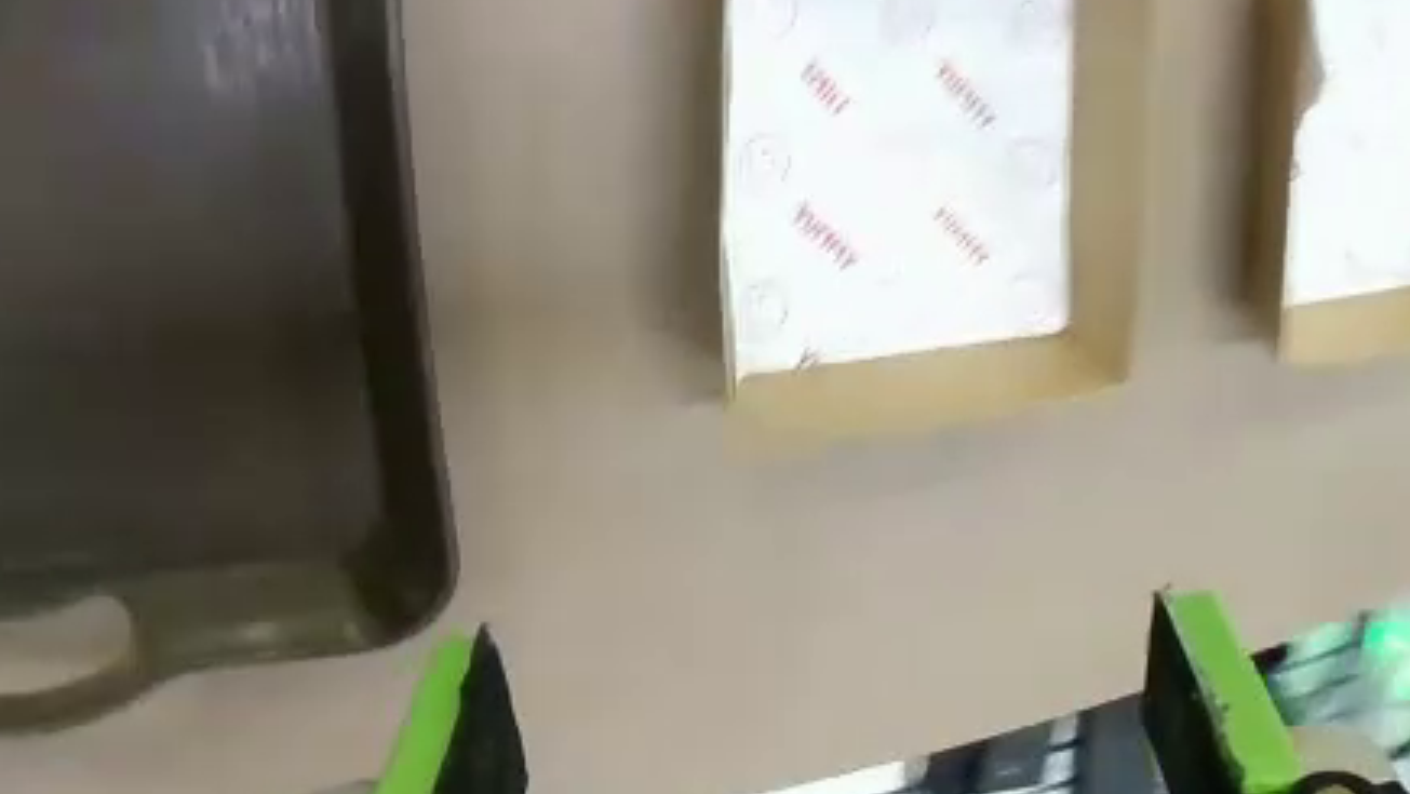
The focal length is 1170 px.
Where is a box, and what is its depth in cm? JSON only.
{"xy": [938, 137], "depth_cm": 35.0}
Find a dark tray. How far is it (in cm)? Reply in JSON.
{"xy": [108, 358], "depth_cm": 27.7}
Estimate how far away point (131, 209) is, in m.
0.271
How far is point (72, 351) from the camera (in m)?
0.273
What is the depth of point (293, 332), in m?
0.294
